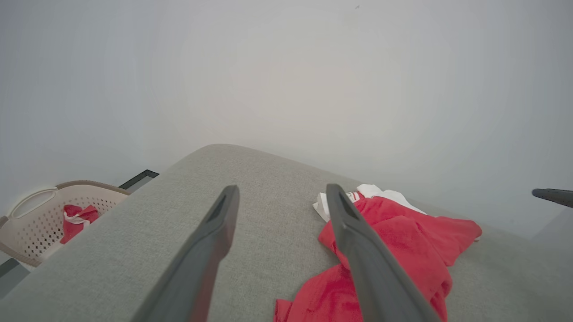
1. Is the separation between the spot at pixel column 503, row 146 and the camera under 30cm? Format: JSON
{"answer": false}
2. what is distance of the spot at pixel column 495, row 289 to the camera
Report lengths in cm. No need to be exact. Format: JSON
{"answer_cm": 29}
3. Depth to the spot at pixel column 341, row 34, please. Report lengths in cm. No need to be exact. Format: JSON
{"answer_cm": 50}
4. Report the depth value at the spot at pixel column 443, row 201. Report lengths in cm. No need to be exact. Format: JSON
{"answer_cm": 65}
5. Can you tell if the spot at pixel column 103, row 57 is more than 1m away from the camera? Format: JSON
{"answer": false}
